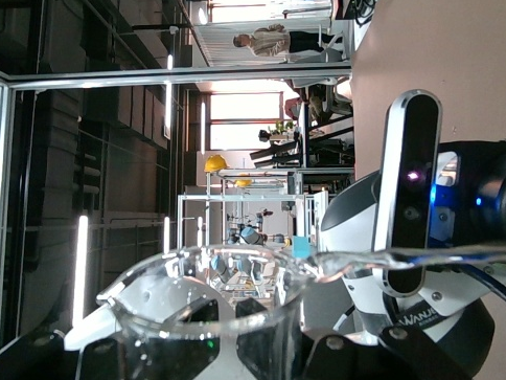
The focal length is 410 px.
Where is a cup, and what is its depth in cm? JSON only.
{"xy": [187, 354], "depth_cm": 9.1}
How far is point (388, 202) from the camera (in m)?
0.179
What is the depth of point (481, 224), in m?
0.181
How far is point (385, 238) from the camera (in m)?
0.179
